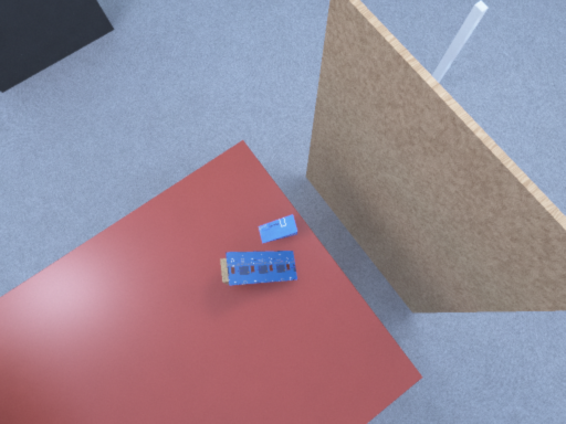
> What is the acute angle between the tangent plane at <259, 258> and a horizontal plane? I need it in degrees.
37
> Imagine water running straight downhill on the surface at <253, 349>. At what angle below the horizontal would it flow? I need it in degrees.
0
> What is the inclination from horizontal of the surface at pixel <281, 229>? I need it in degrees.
21
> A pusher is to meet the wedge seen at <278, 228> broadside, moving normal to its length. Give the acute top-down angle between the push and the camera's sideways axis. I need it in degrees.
78
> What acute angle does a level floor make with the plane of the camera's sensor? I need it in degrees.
15
